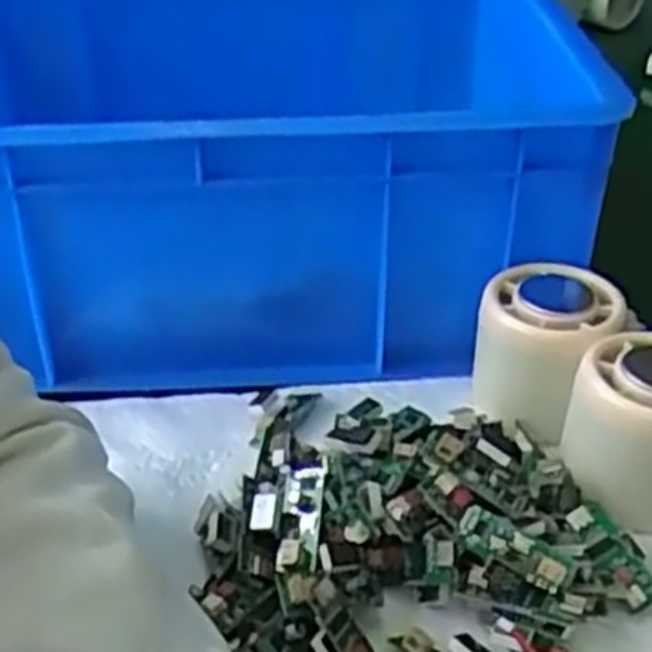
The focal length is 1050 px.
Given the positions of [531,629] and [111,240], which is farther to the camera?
[111,240]

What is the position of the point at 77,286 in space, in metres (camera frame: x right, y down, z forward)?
(-0.107, -0.017, 0.448)

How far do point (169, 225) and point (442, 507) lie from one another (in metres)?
0.166

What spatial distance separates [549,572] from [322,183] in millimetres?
171

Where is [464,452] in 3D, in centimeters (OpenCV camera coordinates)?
(4.8, 4.4, 36.2)

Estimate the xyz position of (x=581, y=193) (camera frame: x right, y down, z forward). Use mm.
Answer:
(100, -52, 422)

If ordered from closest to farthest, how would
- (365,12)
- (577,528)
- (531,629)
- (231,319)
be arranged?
(531,629) → (577,528) → (231,319) → (365,12)

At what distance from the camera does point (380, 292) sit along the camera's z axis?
452mm

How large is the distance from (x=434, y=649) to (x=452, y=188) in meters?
0.189

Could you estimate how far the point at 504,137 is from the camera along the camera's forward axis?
1.337 feet

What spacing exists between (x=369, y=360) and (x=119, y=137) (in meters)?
0.150

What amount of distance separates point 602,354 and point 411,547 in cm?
10.5

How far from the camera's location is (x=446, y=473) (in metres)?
0.358

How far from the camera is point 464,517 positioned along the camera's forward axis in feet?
1.128

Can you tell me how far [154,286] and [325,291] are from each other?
0.243 ft

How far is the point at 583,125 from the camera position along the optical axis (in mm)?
414

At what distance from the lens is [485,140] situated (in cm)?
40.5

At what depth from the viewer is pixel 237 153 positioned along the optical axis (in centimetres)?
40.1

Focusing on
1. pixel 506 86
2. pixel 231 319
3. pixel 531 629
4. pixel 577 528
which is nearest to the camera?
pixel 531 629

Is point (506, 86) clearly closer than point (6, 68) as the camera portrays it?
Yes

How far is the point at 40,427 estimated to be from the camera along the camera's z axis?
0.303m

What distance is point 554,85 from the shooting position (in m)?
0.485

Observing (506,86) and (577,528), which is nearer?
(577,528)
